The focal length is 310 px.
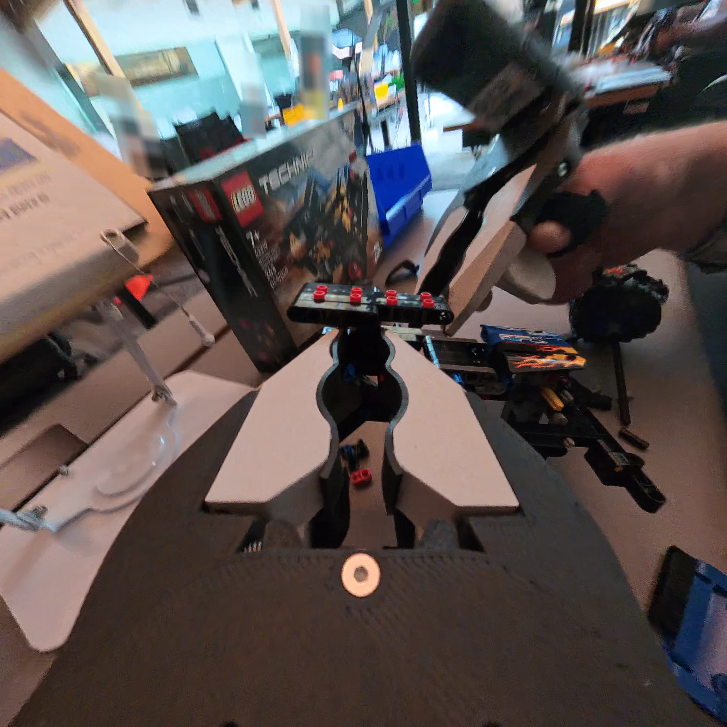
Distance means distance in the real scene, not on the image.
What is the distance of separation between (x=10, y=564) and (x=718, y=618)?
459 millimetres

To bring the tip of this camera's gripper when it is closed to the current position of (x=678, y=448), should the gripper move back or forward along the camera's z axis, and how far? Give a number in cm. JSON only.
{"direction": "forward", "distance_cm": 3.9}

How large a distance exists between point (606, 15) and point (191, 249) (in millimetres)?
5286

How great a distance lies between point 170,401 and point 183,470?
31.4 cm

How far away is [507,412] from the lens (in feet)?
0.500

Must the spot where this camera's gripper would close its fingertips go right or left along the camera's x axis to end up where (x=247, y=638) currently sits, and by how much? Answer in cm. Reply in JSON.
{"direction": "left", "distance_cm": 1.6}

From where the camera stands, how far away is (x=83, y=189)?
0.724 feet

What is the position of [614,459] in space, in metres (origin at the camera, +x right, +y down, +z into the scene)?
(0.106, 0.041, 0.129)

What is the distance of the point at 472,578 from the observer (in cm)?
4.9

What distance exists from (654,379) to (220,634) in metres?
0.300

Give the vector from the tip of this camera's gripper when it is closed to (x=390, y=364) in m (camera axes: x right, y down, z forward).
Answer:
(0.009, 0.016, -0.045)

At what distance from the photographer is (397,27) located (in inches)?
159.91

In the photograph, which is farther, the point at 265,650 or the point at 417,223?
the point at 417,223

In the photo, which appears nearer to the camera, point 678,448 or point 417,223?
point 678,448

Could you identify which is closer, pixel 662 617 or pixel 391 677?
pixel 391 677

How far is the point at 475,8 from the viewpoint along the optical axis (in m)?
0.155

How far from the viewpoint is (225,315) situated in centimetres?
29.8

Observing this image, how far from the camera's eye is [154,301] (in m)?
2.590

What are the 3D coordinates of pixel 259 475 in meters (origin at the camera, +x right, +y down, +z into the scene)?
(-0.024, 0.025, 0.069)

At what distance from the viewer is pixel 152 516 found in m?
0.061

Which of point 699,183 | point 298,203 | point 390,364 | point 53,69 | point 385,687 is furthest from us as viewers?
point 53,69

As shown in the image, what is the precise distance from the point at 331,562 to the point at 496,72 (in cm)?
25.4

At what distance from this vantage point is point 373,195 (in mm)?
420

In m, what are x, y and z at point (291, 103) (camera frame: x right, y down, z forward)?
(-0.754, -2.719, 3.186)

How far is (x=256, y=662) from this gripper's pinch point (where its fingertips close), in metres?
0.125

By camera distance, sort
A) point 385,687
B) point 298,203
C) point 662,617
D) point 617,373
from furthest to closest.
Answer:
point 298,203 > point 617,373 > point 662,617 > point 385,687

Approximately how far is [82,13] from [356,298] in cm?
748.8
